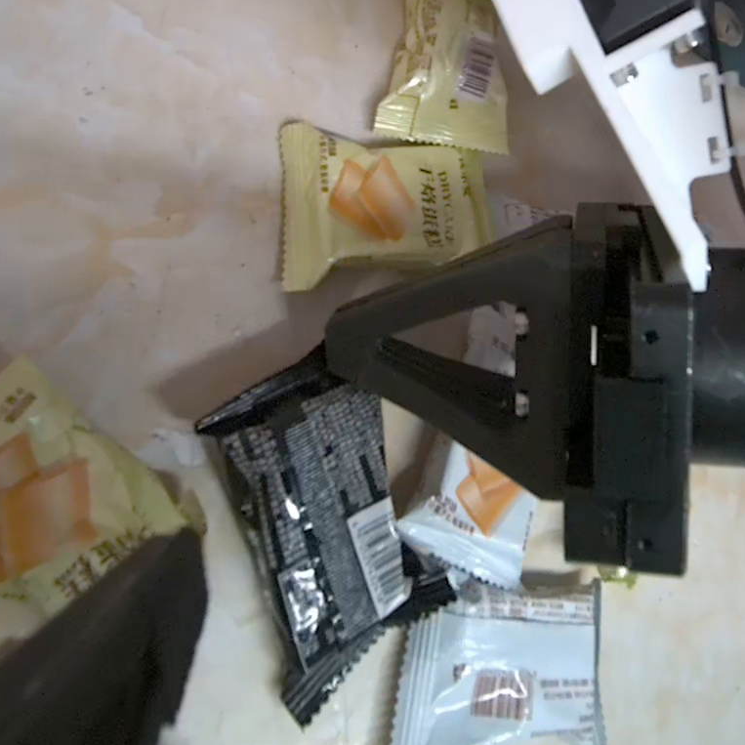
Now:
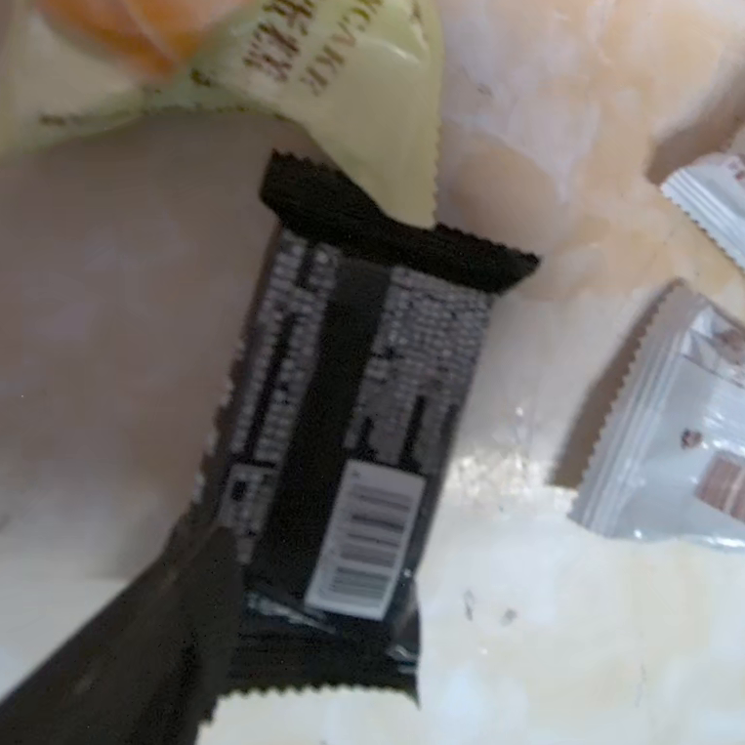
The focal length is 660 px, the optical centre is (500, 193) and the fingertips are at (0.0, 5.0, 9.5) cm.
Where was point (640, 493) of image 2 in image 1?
[433, 730]
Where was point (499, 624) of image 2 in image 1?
out of view
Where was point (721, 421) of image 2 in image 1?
[475, 649]
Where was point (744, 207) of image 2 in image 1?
[445, 527]
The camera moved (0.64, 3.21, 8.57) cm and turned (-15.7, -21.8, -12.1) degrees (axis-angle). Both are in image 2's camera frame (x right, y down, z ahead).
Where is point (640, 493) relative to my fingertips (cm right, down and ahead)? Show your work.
In image 1: (433, 730)
Lens distortion: small, but non-square pixels can throw off triangulation
Depth ≈ 14.2 cm
Right of the camera ≈ 3.0 cm
Down from the camera ≈ 6.0 cm
Offset = (right, down, depth) - fingertips = (3.0, 6.0, 14.2) - (0.0, 5.0, 9.5) = (3.0, 1.0, 4.7) cm
Between the fingers? no
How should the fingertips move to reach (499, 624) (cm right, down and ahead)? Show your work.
In image 1: out of view, so can't triangulate
Depth ≈ 14.7 cm
Right of the camera ≈ 0.0 cm
Down from the camera ≈ 9.0 cm
Offset = (right, down, depth) - fingertips = (0.0, 9.0, 14.7) - (0.0, 5.0, 9.5) = (0.0, 4.0, 5.2) cm
Between the fingers? no
